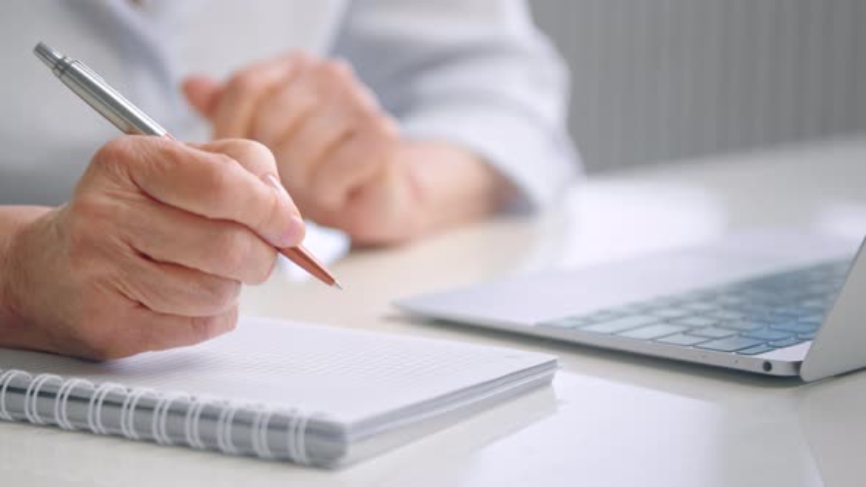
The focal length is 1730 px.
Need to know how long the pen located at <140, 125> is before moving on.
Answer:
13.3 cm
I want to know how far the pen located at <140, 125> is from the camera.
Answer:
59.7 cm
